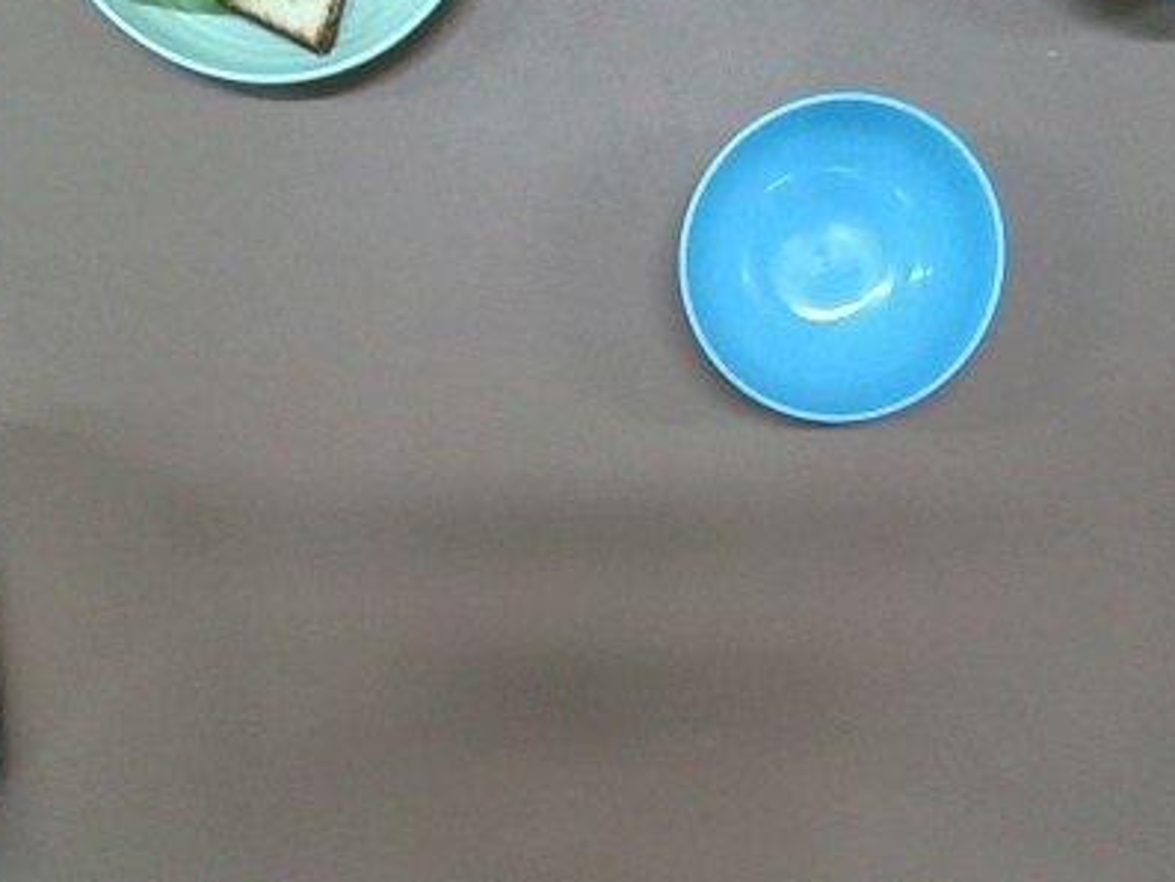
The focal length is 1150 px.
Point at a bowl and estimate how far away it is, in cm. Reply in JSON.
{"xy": [842, 238], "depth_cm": 50.9}
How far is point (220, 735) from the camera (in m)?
0.57
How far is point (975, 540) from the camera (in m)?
0.55
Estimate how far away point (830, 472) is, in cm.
54.2
